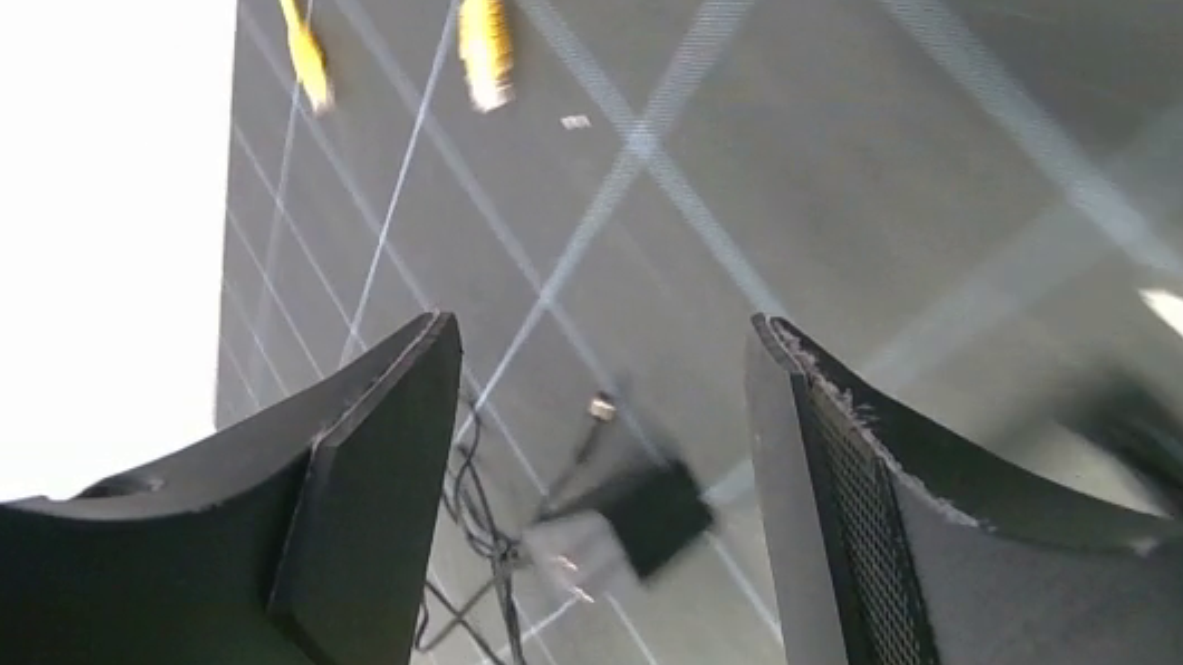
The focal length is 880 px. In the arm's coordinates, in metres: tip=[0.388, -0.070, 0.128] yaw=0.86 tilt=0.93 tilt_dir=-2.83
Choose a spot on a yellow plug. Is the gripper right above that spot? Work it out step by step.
Yellow plug: pixel (485, 47)
Where the gripper would land: (943, 174)
Error right in the picture: about -0.189 m
Error up in the picture: about -0.003 m
Picture right, in the arm's axes = (cos(yaw), sin(yaw)) = (cos(0.86), sin(0.86)) = (0.652, 0.758)
Picture up, in the arm's axes = (-sin(yaw), cos(yaw)) = (-0.758, 0.652)
Move = error right * picture right + error up * picture up = -0.189 * (0.652, 0.758) + (-0.003) * (-0.758, 0.652) = (-0.121, -0.145) m
Target = tip + move = (0.388, -0.070) + (-0.121, -0.145) = (0.267, -0.215) m
Length of the move = sqrt((-0.121)^2 + (-0.145)^2) = 0.189 m
Lined up (within 0.02 m)? 0.189 >= 0.02, so no
